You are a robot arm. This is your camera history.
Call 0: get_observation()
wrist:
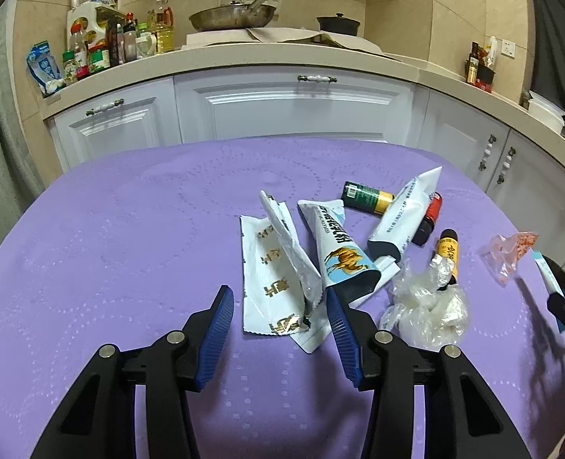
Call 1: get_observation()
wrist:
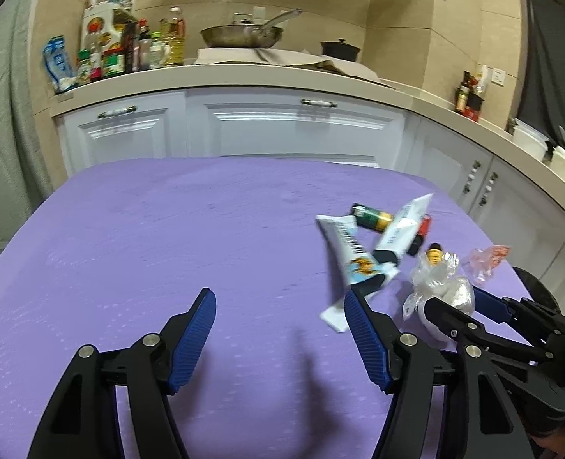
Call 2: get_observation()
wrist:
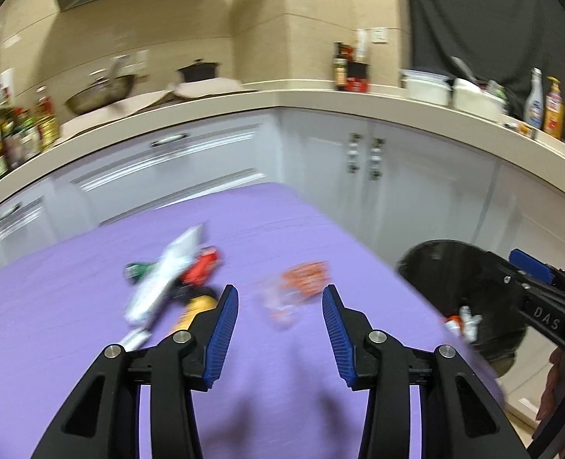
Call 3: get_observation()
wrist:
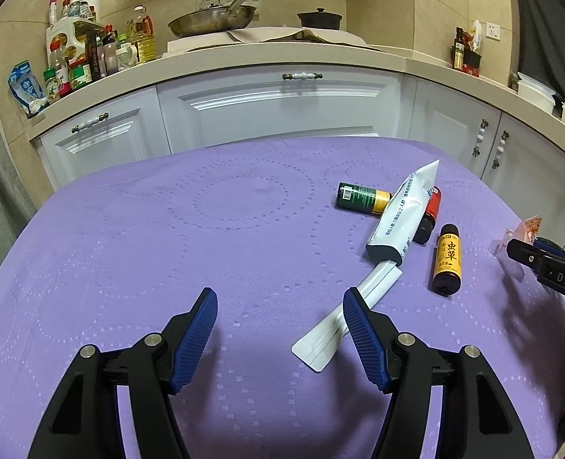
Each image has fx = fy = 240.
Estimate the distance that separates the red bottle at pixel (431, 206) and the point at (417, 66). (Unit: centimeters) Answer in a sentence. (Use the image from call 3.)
The red bottle at pixel (431, 206) and the point at (417, 66) are 72.0 cm apart.
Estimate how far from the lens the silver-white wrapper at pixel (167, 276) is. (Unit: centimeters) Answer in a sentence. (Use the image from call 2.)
The silver-white wrapper at pixel (167, 276) lies at roughly 21.3 cm from the camera.
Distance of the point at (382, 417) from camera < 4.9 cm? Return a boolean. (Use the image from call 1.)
false
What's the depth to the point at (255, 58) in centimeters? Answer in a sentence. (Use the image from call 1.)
The estimated depth of the point at (255, 58) from the camera is 63.8 cm.
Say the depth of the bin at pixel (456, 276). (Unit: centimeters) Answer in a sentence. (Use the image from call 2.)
The camera is separated from the bin at pixel (456, 276) by 40.1 cm.
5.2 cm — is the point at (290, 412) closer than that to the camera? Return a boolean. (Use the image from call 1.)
false
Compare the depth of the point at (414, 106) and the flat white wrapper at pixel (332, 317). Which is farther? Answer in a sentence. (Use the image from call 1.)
Between the point at (414, 106) and the flat white wrapper at pixel (332, 317), the greater distance from the camera belongs to the point at (414, 106).
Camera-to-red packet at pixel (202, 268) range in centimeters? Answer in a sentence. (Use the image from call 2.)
The red packet at pixel (202, 268) lies at roughly 24.3 cm from the camera.
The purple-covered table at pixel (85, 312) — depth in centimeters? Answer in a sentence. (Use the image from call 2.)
The purple-covered table at pixel (85, 312) sits 20.4 cm from the camera.
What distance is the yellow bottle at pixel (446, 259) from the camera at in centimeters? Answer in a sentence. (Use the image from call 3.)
The yellow bottle at pixel (446, 259) appears at a camera distance of 15.4 cm.
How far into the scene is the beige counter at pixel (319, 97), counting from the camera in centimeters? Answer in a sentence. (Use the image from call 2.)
By my estimate, the beige counter at pixel (319, 97) is 63.4 cm from the camera.
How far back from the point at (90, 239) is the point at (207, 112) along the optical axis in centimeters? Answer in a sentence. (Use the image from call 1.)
Along the optical axis, the point at (207, 112) is offset behind the point at (90, 239) by 38.2 cm.
